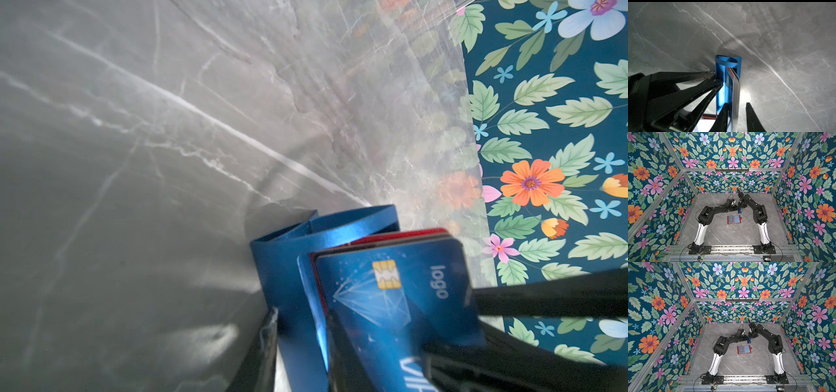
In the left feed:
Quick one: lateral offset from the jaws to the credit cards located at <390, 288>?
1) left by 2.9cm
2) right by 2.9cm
2
